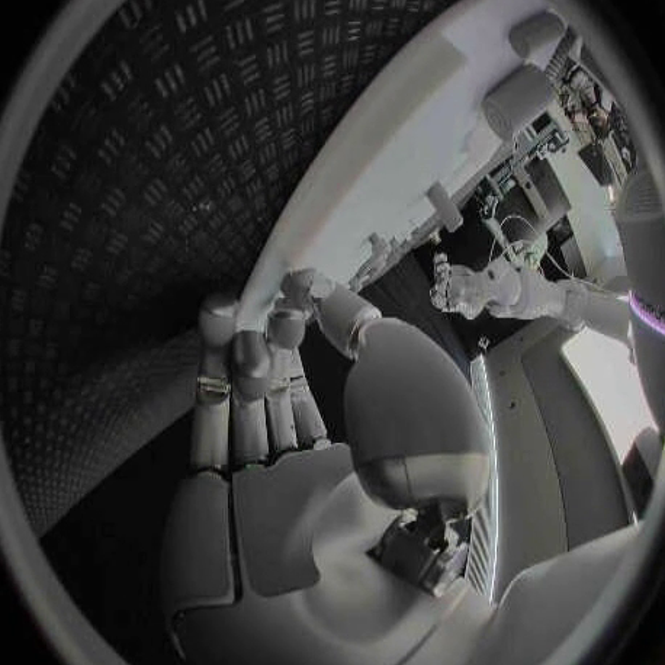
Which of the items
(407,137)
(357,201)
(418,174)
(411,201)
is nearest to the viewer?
(407,137)

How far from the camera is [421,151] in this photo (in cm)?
7.6

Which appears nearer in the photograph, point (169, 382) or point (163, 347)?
point (163, 347)

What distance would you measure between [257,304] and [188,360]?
0.200 ft

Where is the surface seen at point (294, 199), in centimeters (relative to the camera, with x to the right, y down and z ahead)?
(-1.6, -4.6, 7.6)

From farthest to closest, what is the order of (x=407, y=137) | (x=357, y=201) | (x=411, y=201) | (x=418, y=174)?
(x=411, y=201) > (x=418, y=174) > (x=357, y=201) > (x=407, y=137)

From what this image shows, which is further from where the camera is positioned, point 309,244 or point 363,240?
point 363,240

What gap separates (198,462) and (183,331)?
0.183 feet

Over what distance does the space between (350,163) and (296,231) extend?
3.3 cm

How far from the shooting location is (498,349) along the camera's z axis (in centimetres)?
260.2

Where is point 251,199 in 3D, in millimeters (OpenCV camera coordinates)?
(-30, -40, 63)

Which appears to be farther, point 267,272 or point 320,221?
point 267,272

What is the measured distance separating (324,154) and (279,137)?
2.0cm

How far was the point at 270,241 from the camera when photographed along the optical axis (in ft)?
0.290

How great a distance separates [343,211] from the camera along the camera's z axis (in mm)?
78

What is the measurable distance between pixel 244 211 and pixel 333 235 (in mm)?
45

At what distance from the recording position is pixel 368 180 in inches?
2.74

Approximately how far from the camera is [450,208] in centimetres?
13.6

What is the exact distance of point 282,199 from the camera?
0.075 meters

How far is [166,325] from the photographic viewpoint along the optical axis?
0.074 meters

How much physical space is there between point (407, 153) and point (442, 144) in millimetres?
42

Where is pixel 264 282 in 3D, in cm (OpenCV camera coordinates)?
(-4.0, -2.4, 11.0)

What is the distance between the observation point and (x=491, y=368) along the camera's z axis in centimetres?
255.7
